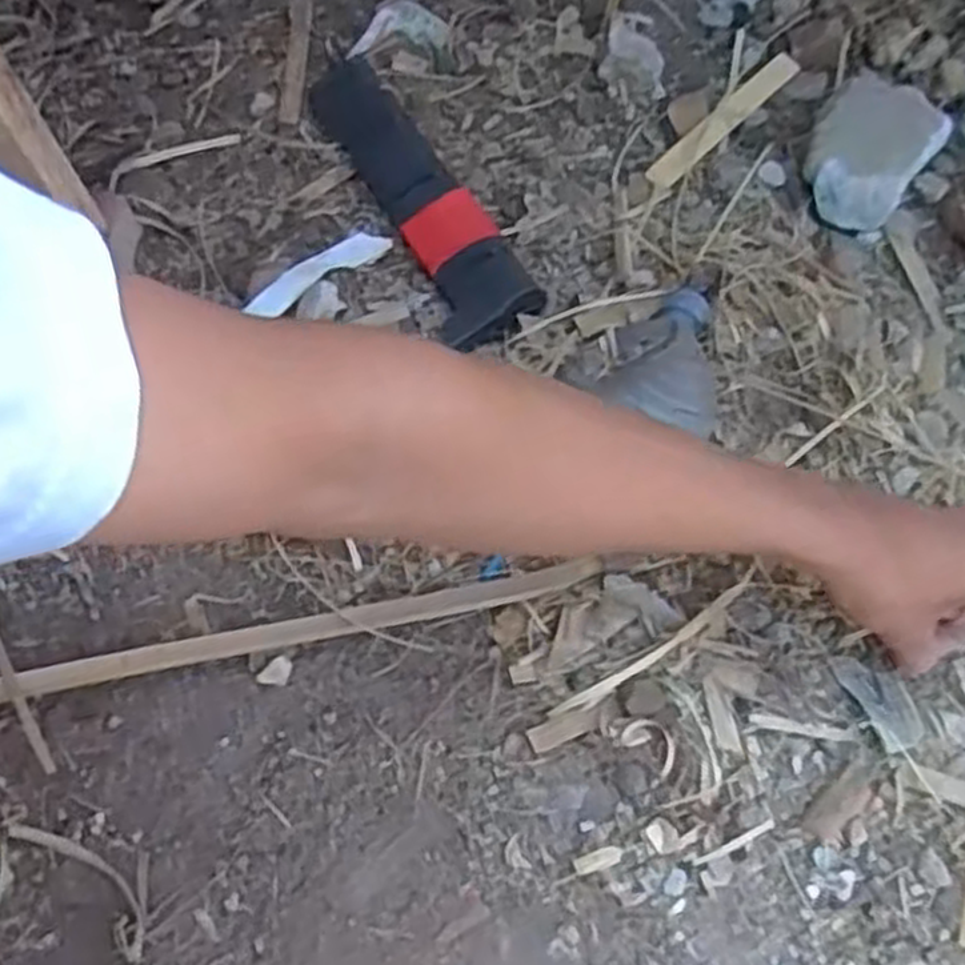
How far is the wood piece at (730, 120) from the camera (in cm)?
80.9
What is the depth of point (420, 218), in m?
0.732
